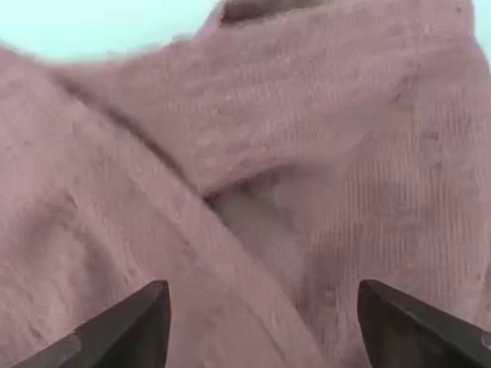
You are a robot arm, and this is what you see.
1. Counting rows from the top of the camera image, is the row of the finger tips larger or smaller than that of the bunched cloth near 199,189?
larger
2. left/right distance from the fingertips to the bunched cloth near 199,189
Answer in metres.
left by 0.020
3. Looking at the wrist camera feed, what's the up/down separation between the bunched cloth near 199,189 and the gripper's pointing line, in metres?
up by 0.020
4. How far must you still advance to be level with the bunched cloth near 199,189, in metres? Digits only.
0.042
